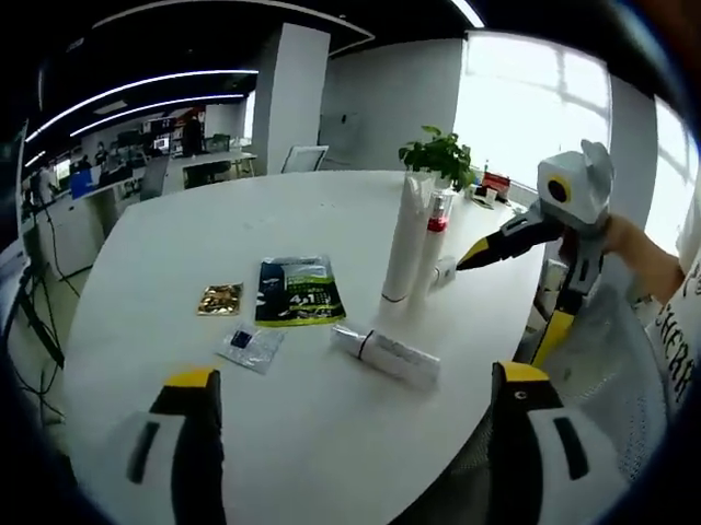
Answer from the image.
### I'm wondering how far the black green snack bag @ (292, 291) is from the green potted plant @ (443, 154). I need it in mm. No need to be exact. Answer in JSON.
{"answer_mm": 920}

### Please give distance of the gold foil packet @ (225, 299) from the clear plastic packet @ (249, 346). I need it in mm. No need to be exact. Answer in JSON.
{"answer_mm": 96}

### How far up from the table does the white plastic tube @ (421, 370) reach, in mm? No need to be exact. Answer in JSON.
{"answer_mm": 29}

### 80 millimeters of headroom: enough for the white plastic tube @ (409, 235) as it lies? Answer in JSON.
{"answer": false}

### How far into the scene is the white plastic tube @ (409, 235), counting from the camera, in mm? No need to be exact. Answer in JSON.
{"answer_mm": 237}

